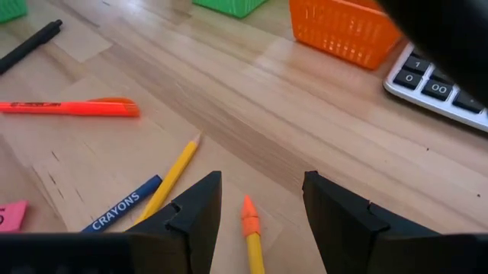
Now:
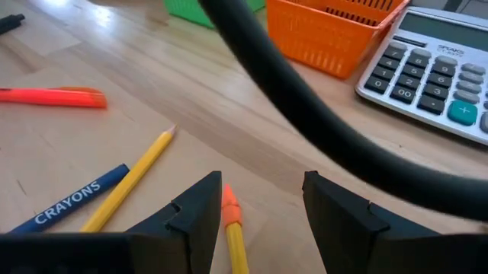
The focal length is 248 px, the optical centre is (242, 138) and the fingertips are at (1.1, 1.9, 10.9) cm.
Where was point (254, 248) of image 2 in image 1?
[271, 255]
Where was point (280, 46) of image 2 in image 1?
[301, 34]
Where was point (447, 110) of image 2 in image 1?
out of view
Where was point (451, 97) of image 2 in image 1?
out of view
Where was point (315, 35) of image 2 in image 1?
[335, 24]
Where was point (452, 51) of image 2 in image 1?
out of view
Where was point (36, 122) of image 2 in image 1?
[83, 133]
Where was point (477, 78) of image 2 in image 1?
out of view
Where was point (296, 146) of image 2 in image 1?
[315, 150]
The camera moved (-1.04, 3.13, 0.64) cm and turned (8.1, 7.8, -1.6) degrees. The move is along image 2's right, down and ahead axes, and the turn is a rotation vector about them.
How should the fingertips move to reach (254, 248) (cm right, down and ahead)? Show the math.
In image 1: (271, 255)
Lens distortion: small
Without the rotation = (271, 255) rotated by (-8.1, -7.8, 1.6) degrees = (234, 301)
Shift in y = 301 - 248 = 53 px
Pixels from centre = 301 - 138 = 163 px
Depth = (focal length * move down - pixels from centre * move ahead) / shift = (248 * 3.13 - 163 * 0.64) / 53 = (776.24 - 104.32) / 53 = 671.92 / 53 = 12.7 cm
Right of the camera = (x - centre x) * depth / focal length = (254 - 242) * 12.7 / 248 = 0.6 cm
Down from the camera = (y - centre y) * depth / focal length = (248 - 138) * 12.7 / 248 = 5.6 cm
From the fingertips = (right, down, depth) - fingertips = (0.6, 5.6, 12.7) - (1.1, 1.9, 10.9) = (-0.5, 3.7, 1.8) cm
Is that point where the fingertips would close? no
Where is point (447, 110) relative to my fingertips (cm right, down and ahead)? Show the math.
In image 1: out of view, so can't triangulate
Depth by eye: about 19.3 cm
Right of the camera: about 16.2 cm
Down from the camera: about -2.2 cm
From the fingertips = (right, down, depth) - fingertips = (16.2, -2.2, 19.3) - (1.1, 1.9, 10.9) = (15.1, -4.1, 8.4) cm
Is that point where the fingertips would close? no
